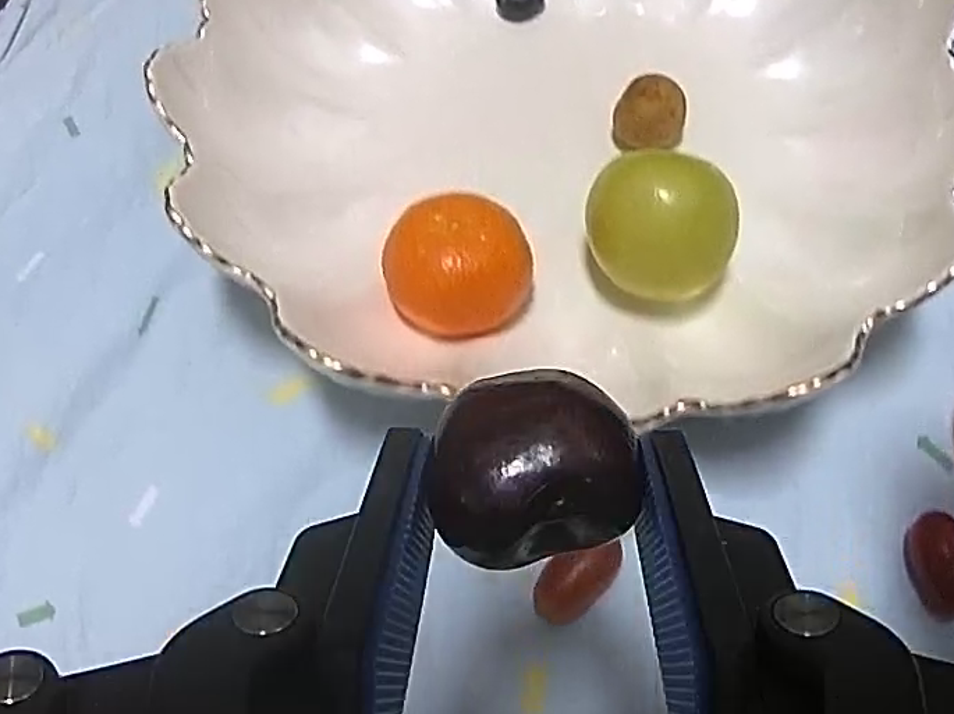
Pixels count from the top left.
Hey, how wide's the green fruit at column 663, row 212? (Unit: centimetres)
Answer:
4.7cm.
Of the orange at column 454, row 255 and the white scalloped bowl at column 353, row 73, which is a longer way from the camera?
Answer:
The white scalloped bowl.
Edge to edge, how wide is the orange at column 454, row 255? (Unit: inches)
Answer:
1.8in.
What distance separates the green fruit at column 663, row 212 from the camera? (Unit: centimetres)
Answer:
25.2cm.
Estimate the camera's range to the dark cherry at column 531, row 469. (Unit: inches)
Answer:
4.2in.
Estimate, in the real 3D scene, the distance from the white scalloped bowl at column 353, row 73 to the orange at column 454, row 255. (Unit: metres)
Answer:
0.121m.
